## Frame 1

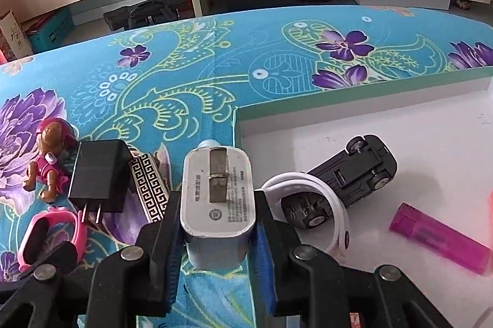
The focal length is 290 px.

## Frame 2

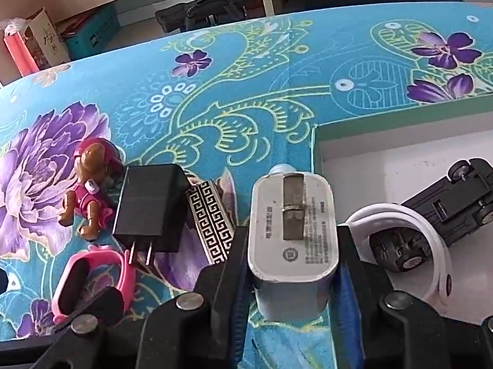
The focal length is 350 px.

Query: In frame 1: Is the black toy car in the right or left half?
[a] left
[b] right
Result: b
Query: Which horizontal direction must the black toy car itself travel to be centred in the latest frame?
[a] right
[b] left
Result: b
